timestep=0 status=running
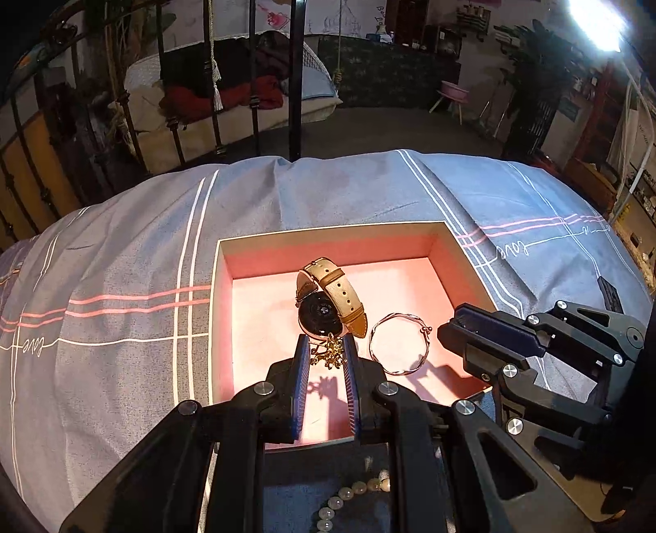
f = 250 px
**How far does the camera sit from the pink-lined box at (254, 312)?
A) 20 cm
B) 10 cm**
A

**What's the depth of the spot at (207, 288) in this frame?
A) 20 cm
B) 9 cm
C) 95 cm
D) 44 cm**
A

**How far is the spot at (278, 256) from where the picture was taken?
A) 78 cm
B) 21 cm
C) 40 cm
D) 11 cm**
B

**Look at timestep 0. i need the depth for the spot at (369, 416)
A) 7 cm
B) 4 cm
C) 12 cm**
A

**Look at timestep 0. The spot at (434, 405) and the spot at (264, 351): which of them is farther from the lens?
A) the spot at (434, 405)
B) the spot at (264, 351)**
B

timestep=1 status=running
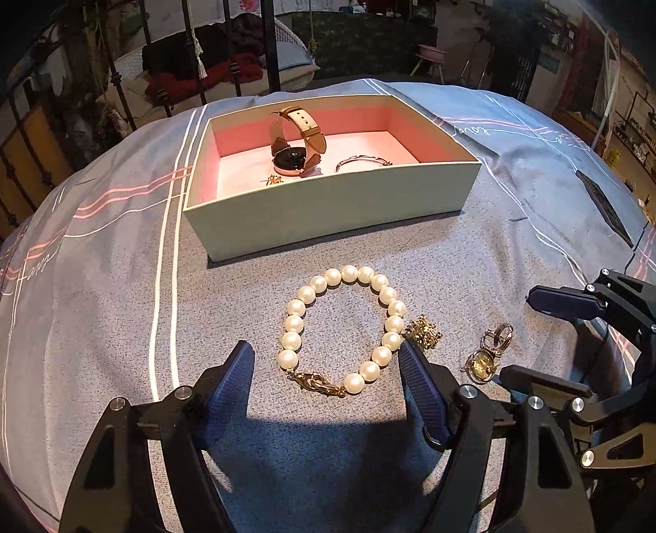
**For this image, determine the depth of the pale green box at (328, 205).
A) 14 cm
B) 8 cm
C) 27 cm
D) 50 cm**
A

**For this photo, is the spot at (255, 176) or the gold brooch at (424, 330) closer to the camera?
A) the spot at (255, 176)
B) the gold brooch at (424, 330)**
B

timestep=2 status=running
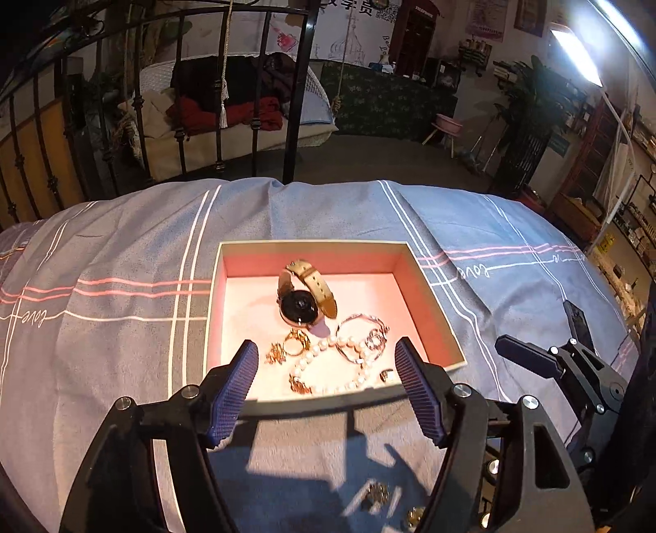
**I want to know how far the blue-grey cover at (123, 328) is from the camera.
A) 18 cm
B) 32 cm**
A

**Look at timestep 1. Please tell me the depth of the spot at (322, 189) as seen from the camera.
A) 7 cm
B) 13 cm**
B

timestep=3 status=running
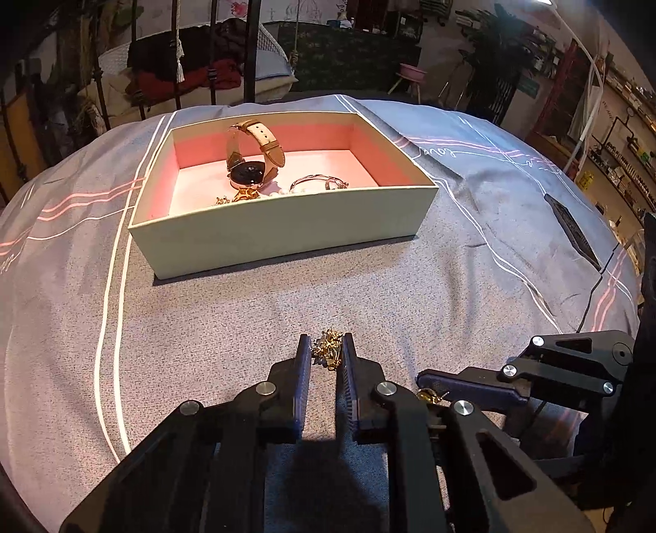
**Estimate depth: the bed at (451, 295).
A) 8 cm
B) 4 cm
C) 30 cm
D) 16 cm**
D

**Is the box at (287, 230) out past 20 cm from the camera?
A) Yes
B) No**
B

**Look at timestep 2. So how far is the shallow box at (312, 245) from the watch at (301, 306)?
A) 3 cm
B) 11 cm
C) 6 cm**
C

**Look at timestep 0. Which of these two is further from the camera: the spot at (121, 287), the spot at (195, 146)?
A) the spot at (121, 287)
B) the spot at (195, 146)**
B

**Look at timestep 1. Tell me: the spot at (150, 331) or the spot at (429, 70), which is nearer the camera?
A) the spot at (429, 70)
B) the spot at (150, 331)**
B

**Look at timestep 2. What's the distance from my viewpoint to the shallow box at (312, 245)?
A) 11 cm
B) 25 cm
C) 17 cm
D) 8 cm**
B

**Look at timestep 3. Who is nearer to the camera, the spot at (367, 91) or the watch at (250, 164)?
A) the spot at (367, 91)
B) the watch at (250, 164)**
B

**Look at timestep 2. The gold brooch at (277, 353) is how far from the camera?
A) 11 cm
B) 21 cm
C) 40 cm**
B

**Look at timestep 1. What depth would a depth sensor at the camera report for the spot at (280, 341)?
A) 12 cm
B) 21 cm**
A

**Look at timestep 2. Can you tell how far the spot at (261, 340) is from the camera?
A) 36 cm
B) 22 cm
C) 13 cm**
B

